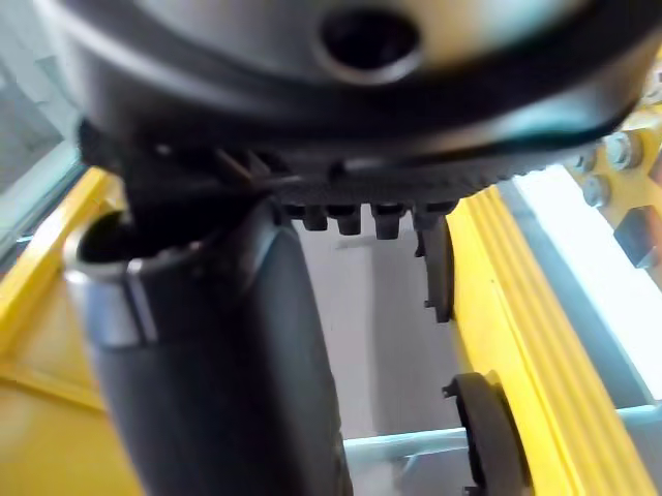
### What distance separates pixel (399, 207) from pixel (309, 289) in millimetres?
61

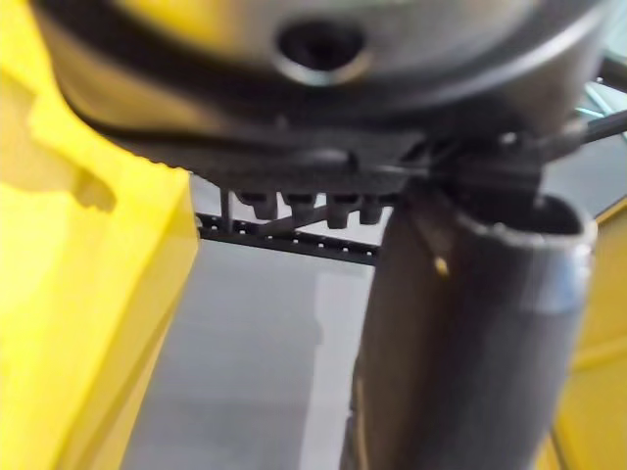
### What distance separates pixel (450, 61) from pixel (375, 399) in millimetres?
67

